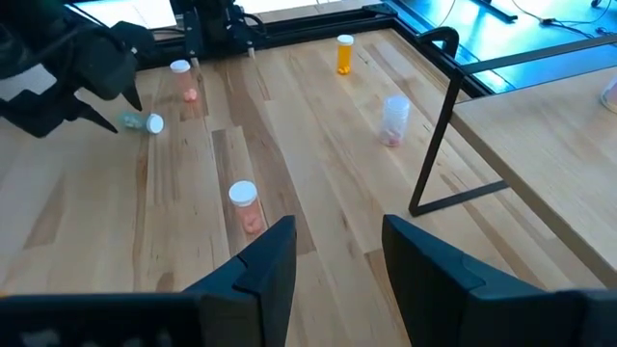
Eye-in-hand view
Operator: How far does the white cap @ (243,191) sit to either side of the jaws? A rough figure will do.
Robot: Approximately 3 in left.
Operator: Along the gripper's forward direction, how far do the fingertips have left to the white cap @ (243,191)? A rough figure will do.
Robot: 7 in ahead.
